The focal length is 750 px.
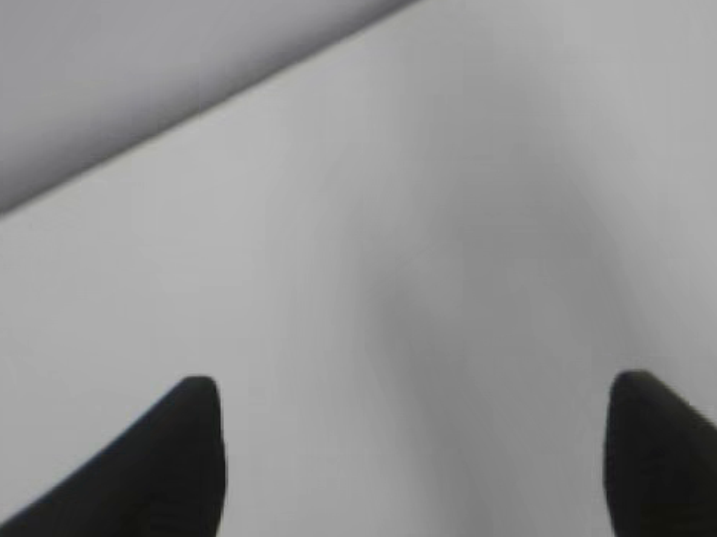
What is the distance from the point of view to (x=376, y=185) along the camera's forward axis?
14.41 inches

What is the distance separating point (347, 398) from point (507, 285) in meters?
0.09

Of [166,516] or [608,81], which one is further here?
[608,81]

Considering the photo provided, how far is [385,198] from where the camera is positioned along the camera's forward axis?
1.188 feet

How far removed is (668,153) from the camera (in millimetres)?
307

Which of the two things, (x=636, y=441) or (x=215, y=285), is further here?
(x=215, y=285)

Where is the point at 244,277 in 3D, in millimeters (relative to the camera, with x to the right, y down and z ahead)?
(-57, 4, 384)

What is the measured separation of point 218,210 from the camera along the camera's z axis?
0.40 meters

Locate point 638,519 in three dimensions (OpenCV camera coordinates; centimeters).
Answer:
(3.9, 3.5, 10.7)

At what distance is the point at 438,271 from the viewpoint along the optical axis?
339mm

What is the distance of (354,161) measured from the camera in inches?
14.73

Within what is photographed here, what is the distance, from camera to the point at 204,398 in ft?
0.37

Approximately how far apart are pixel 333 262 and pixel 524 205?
3.79 inches

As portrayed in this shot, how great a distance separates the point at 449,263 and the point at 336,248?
6.0cm

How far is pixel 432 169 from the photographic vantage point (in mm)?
355

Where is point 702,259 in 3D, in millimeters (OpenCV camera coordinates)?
(134, -4, 290)

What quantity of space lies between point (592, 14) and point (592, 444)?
19.0 cm

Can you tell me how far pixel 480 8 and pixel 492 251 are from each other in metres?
0.13

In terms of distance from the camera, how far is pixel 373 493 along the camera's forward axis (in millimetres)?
330

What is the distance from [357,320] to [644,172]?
14.3 cm
